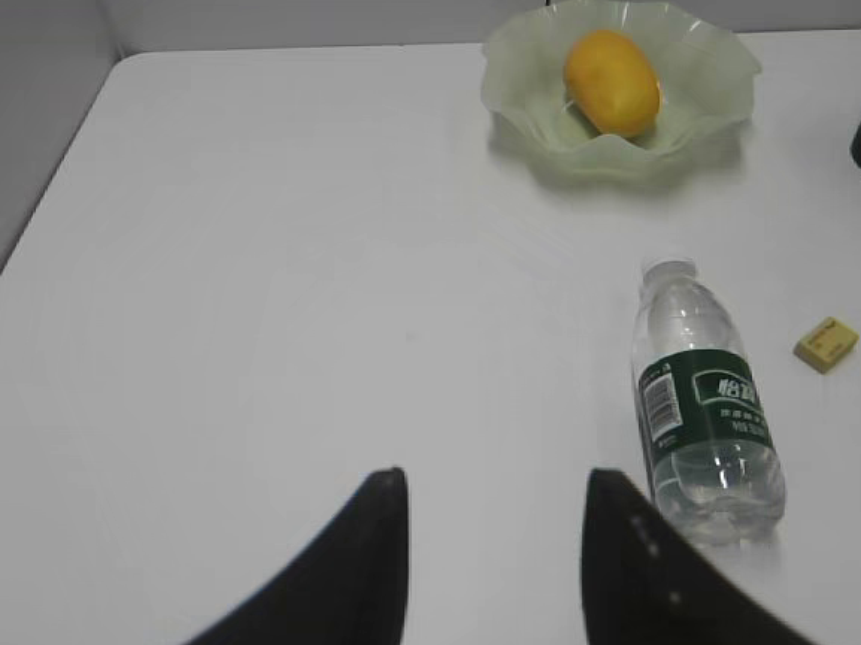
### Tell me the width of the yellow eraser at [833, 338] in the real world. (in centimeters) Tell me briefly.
Width-wise, the yellow eraser at [833, 338] comes in at 2 centimeters.

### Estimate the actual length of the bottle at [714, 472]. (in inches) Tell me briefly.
Judging from the image, the bottle at [714, 472] is about 6 inches long.

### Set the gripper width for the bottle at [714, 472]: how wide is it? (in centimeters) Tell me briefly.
From the image, the width of the bottle at [714, 472] is estimated at 6 centimeters.

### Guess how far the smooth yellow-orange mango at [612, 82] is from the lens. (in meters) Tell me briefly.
Measured from the camera, the smooth yellow-orange mango at [612, 82] is 0.55 meters away.

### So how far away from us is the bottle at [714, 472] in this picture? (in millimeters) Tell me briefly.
The bottle at [714, 472] is at a depth of 342 millimeters.

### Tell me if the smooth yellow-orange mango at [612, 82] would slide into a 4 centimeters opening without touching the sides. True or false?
false

